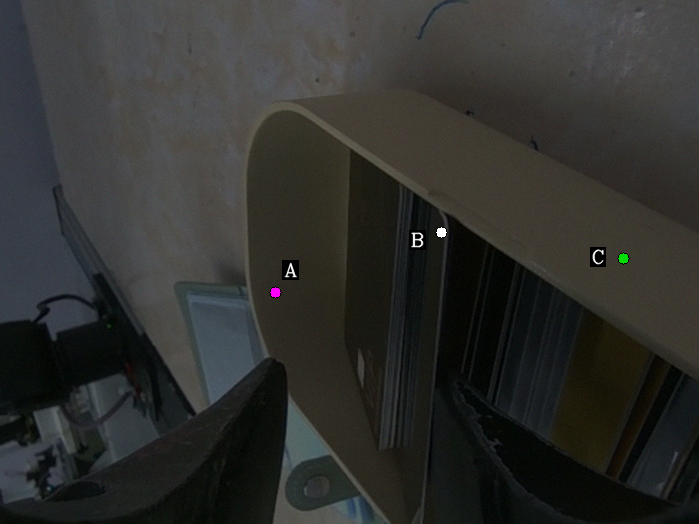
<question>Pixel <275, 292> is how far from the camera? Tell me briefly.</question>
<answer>Pixel <275, 292> sits about 21 cm away.</answer>
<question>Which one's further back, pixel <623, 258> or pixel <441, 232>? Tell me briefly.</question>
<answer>The farther one is pixel <441, 232>.</answer>
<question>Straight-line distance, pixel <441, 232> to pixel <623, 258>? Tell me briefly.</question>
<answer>They're about 4 cm apart.</answer>
